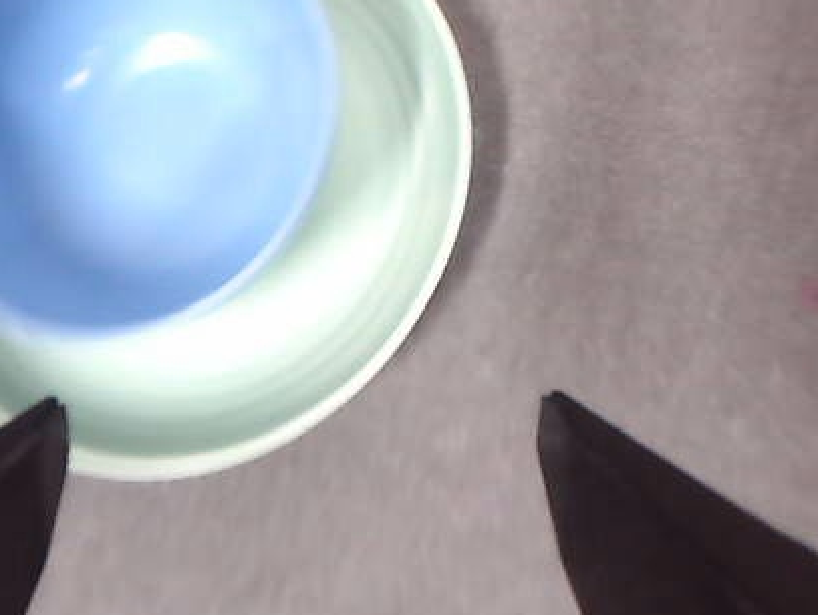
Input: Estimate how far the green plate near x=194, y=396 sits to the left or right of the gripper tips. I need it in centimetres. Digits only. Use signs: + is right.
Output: -3.6
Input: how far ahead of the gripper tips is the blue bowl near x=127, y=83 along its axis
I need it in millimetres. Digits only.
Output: 227
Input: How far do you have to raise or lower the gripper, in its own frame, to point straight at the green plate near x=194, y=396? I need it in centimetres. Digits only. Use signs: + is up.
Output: -9.5
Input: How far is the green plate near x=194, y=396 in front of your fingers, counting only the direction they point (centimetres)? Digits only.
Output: 15.3
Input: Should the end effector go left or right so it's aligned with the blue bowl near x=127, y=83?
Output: left
